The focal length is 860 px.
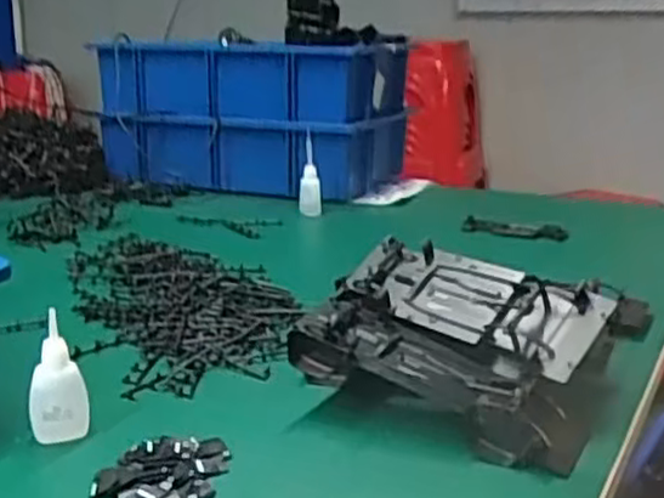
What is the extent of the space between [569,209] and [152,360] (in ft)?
2.154

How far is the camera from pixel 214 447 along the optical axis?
52.6 cm

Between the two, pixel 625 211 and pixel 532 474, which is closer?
pixel 532 474

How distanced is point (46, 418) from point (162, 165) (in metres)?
0.777

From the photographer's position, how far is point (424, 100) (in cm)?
256.3

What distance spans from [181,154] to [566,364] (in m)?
0.844

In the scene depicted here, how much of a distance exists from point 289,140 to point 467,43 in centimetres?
162.5

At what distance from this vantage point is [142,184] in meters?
1.266

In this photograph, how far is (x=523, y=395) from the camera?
1.787 ft

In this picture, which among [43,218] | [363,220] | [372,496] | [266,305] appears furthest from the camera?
[363,220]

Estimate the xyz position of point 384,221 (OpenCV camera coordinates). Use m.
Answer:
(0.072, -0.038, 1.204)

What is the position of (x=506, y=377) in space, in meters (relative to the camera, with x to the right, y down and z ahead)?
(0.114, 0.084, 0.570)

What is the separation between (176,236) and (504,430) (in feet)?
1.990

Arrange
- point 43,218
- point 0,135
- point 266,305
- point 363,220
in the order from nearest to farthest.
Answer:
point 266,305 < point 43,218 < point 363,220 < point 0,135

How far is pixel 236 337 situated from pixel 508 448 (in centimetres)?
25.2

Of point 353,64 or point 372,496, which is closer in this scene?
point 372,496

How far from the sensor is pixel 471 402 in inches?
21.30

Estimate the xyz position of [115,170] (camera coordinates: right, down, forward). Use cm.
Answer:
(-32.4, -11.7, 128.0)

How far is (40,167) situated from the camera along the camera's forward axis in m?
1.281

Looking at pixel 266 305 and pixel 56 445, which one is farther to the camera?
pixel 266 305

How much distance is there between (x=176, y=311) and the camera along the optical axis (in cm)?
74.0

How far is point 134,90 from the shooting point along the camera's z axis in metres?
1.275

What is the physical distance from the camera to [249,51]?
1.228m
